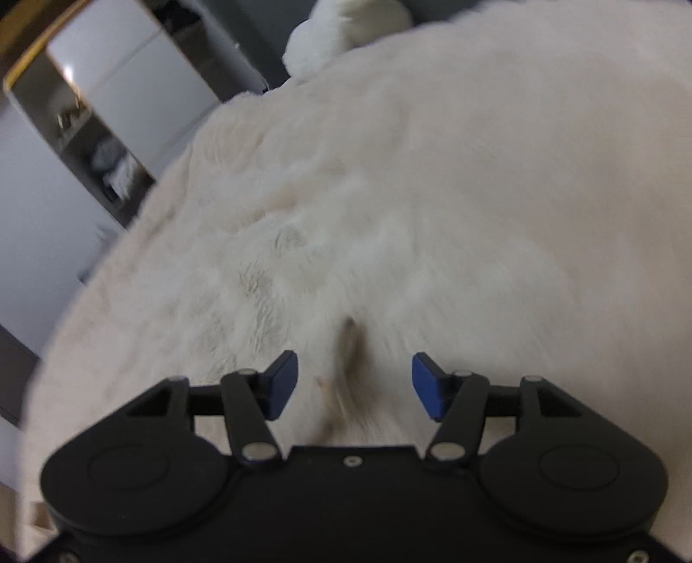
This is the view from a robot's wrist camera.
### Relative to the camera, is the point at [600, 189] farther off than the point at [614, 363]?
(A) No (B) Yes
B

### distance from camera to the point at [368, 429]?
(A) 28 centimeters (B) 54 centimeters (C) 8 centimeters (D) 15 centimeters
D

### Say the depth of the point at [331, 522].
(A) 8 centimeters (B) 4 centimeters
B

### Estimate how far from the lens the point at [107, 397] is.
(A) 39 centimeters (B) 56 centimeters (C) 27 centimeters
A

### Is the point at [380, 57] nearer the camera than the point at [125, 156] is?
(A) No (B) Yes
B

